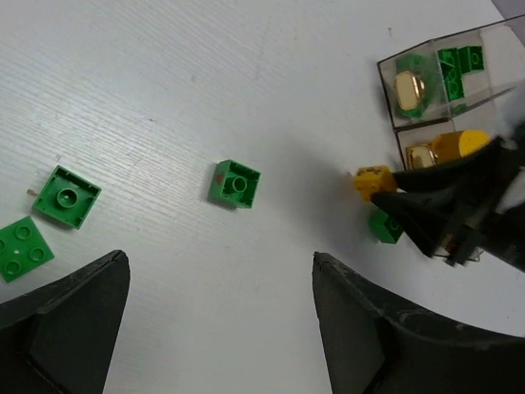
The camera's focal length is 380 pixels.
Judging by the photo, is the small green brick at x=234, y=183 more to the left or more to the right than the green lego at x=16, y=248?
right
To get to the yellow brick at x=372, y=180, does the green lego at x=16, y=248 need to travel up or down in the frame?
up
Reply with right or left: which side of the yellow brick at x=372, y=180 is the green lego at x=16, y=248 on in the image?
left
